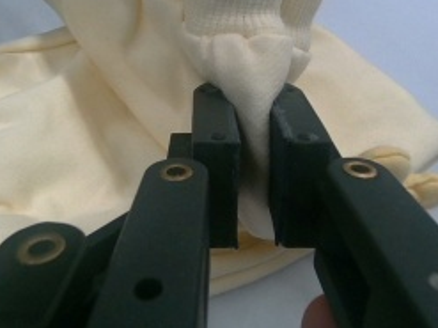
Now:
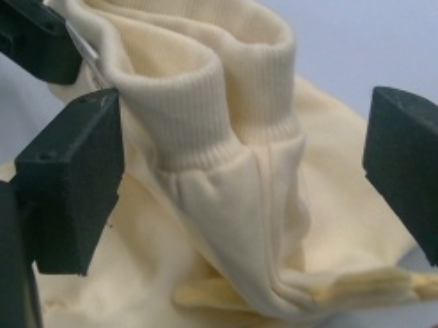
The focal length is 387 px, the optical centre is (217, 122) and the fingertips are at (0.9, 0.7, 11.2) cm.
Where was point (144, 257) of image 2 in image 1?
[113, 166]
